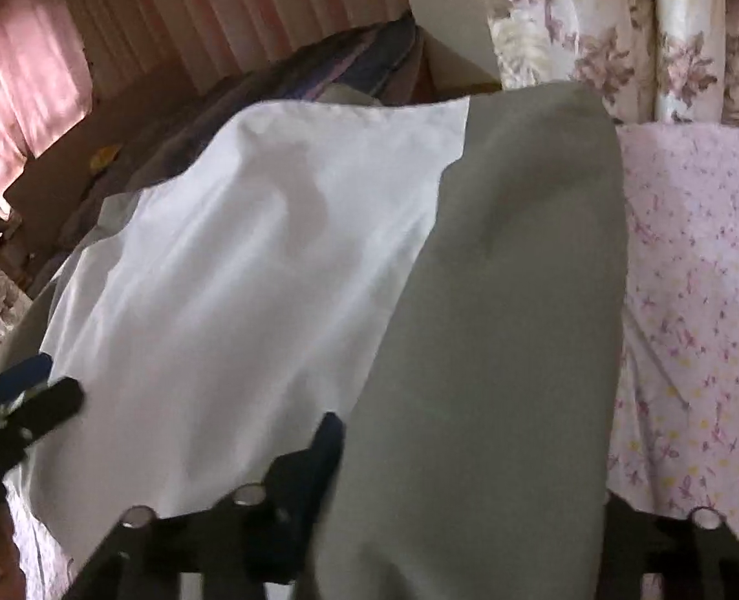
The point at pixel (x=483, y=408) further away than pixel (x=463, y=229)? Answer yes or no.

no

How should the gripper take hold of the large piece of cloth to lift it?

Pinch it gently by an edge

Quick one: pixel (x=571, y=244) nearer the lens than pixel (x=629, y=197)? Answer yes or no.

yes

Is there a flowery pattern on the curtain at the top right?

Yes

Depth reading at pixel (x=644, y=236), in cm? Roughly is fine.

16 cm

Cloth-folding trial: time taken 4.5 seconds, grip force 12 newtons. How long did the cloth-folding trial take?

4.5 seconds

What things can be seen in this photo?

Grey and white cloth, floral bedding, curtains, black gripper parts

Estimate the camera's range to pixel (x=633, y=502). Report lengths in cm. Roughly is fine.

10 cm

